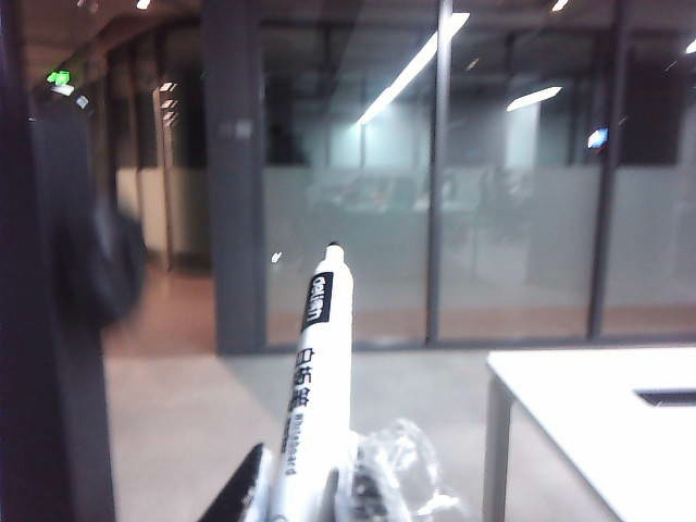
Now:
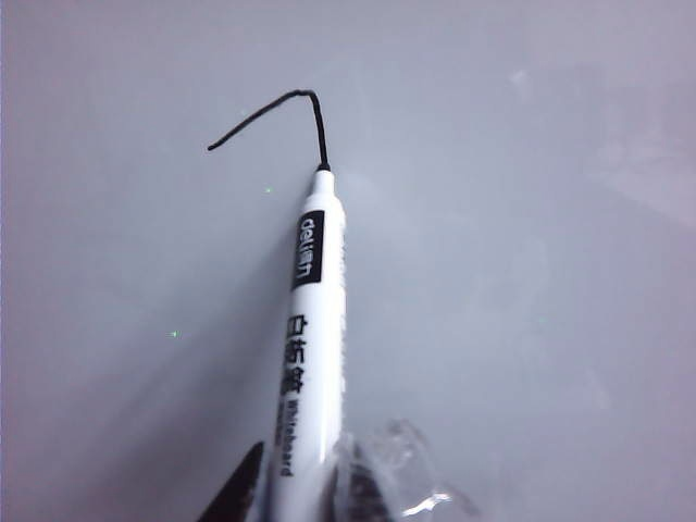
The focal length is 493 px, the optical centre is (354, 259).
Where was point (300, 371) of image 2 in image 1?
moved
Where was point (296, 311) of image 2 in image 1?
moved
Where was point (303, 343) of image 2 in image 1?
moved
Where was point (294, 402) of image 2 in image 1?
moved
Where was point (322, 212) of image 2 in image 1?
moved
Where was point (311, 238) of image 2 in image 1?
moved
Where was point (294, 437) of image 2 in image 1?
moved
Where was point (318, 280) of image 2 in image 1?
moved
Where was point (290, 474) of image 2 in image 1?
moved
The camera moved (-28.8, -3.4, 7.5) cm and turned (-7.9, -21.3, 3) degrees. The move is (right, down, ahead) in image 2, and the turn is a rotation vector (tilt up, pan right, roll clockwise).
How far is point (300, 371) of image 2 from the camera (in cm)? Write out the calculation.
Match in image 1: it moved, so can't triangulate
Depth: about 11.6 cm
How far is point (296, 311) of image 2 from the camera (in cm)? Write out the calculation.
Match in image 1: it moved, so can't triangulate
Depth: about 12.8 cm
